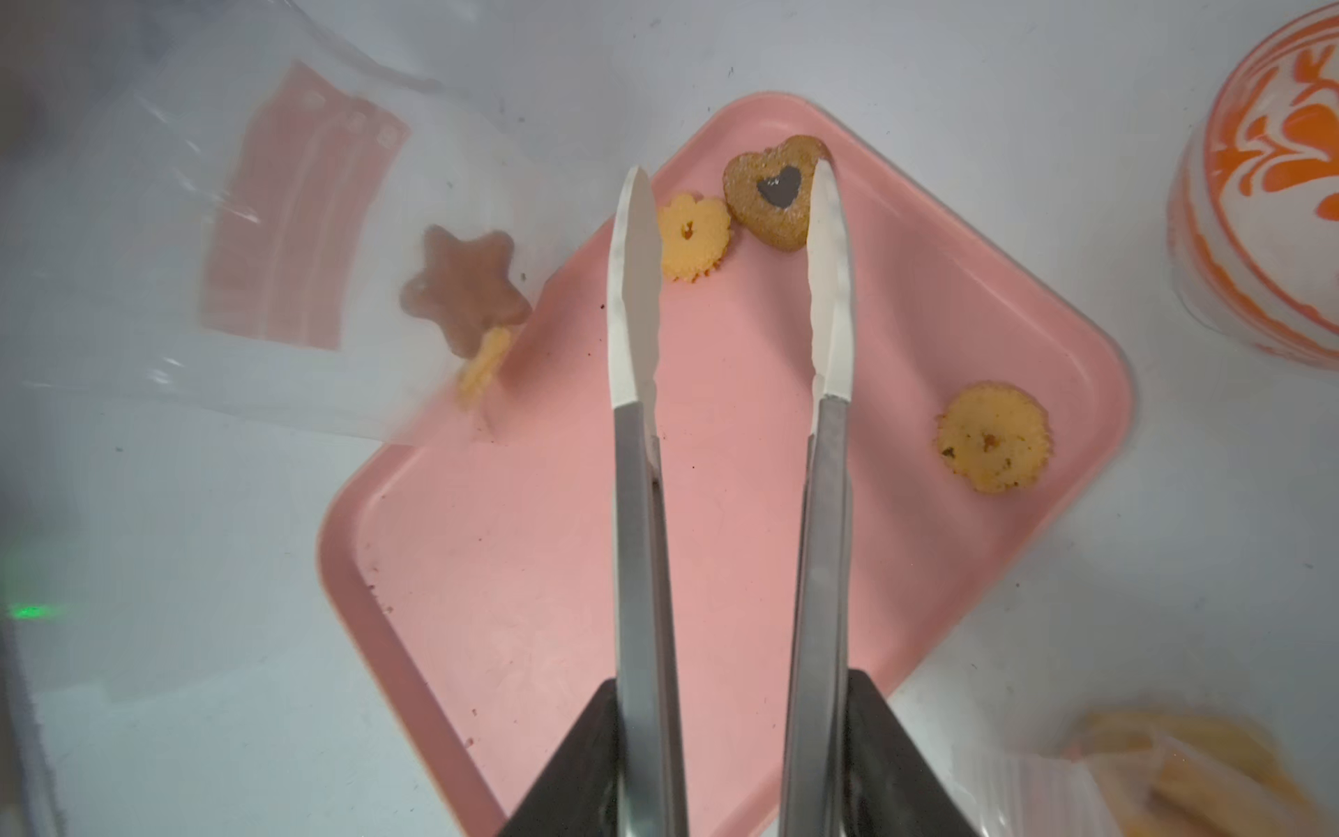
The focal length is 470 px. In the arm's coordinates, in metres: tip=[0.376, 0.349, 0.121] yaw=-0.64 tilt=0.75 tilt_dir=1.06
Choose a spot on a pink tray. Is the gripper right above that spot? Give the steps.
Pink tray: pixel (723, 580)
Where the gripper would land: (738, 641)
Error right in the image ≈ -0.005 m
Error up in the image ≈ 0.022 m
Image right, in the arm's axes = (cos(yaw), sin(yaw)) = (cos(-0.64), sin(-0.64)) = (0.802, -0.597)
Image up, in the arm's axes = (-sin(yaw), cos(yaw)) = (0.597, 0.802)
Move = error right * image right + error up * image up = -0.005 * (0.802, -0.597) + 0.022 * (0.597, 0.802) = (0.009, 0.021) m
Goal = tip + move = (0.376, 0.349) + (0.009, 0.021) = (0.385, 0.370) m
Distance to move = sqrt(0.009^2 + 0.021^2) = 0.023 m
Lined up (within 0.02 m)? 0.023 >= 0.02, so no
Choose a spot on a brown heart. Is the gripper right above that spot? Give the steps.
Brown heart: pixel (775, 193)
Where the gripper would land: (738, 641)
Error right in the image ≈ 0.020 m
Error up in the image ≈ 0.189 m
Image right, in the arm's axes = (cos(yaw), sin(yaw)) = (cos(-0.64), sin(-0.64)) = (0.802, -0.597)
Image up, in the arm's axes = (-sin(yaw), cos(yaw)) = (0.597, 0.802)
Move = error right * image right + error up * image up = 0.020 * (0.802, -0.597) + 0.189 * (0.597, 0.802) = (0.129, 0.140) m
Goal = tip + move = (0.376, 0.349) + (0.129, 0.140) = (0.505, 0.489) m
Distance to move = sqrt(0.129^2 + 0.140^2) = 0.190 m
Lined up (within 0.02 m)? 0.190 >= 0.02, so no
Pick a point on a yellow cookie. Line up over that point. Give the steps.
Yellow cookie: pixel (486, 367)
Where the gripper would land: (738, 641)
Error right in the image ≈ -0.115 m
Error up in the image ≈ 0.110 m
Image right, in the arm's axes = (cos(yaw), sin(yaw)) = (cos(-0.64), sin(-0.64)) = (0.802, -0.597)
Image up, in the arm's axes = (-sin(yaw), cos(yaw)) = (0.597, 0.802)
Move = error right * image right + error up * image up = -0.115 * (0.802, -0.597) + 0.110 * (0.597, 0.802) = (-0.027, 0.157) m
Goal = tip + move = (0.376, 0.349) + (-0.027, 0.157) = (0.349, 0.506) m
Distance to move = sqrt((-0.027)^2 + 0.157^2) = 0.159 m
Lined up before the move (within 0.02 m)? 0.159 >= 0.02, so no
